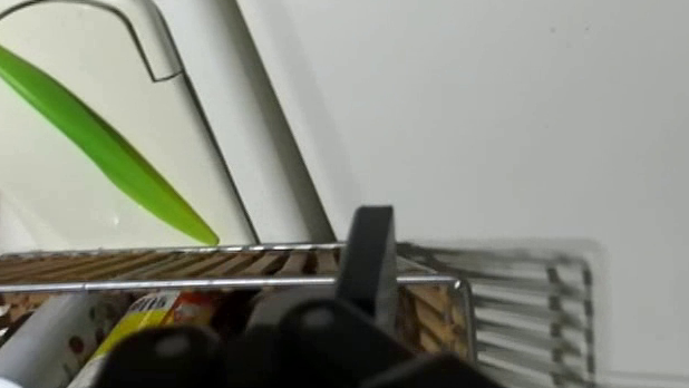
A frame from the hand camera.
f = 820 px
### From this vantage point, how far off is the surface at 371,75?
about 42.0 cm

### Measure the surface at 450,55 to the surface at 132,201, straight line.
about 20.0 cm

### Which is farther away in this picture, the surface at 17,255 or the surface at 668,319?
the surface at 17,255

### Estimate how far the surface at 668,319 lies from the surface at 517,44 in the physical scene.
about 18.1 cm

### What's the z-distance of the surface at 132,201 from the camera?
about 48.0 cm

